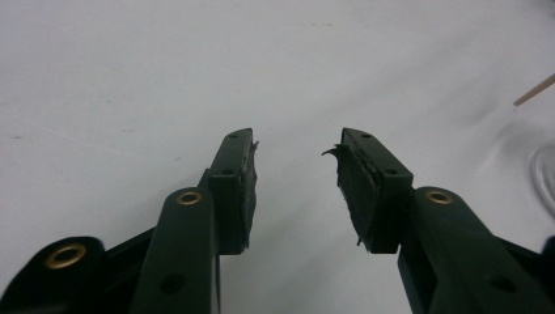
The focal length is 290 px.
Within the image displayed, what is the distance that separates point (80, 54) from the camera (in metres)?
0.178

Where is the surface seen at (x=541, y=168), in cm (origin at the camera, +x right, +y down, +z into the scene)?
(17.3, 0.7, 18.5)

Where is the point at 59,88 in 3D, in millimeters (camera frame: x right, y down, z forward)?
(-125, -39, 161)

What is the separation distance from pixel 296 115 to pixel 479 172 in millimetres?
119

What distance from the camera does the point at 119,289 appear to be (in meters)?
0.062

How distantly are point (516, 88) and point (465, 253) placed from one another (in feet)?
0.808

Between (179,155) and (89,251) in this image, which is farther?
(179,155)

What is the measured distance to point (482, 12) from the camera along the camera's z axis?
29.5 centimetres

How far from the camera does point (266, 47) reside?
0.209 metres

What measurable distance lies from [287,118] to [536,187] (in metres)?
0.161

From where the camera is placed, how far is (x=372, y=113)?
0.188 metres

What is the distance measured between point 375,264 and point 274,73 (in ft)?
0.436

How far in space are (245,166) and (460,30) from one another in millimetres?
284

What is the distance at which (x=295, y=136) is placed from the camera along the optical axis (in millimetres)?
168

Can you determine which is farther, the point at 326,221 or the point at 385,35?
the point at 385,35

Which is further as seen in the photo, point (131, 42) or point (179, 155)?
point (131, 42)

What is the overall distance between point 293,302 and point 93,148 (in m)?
0.123

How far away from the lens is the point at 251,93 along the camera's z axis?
181 mm

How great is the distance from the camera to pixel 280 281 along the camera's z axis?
12.3 centimetres

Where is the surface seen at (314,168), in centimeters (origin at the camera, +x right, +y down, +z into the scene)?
(2.1, 0.6, 15.8)

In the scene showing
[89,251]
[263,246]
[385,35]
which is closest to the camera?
[89,251]

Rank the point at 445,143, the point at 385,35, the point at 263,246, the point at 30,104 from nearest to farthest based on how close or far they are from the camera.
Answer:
1. the point at 263,246
2. the point at 30,104
3. the point at 445,143
4. the point at 385,35

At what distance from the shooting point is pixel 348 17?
24.9 cm
